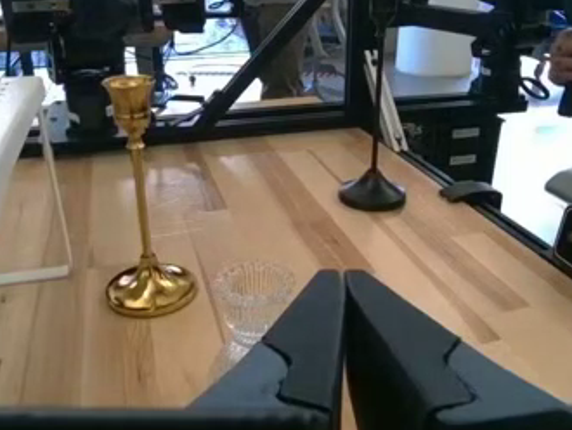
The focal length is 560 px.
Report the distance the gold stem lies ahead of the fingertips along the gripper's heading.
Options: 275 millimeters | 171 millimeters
275 millimeters
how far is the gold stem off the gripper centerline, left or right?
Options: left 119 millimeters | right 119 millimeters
left 119 millimeters
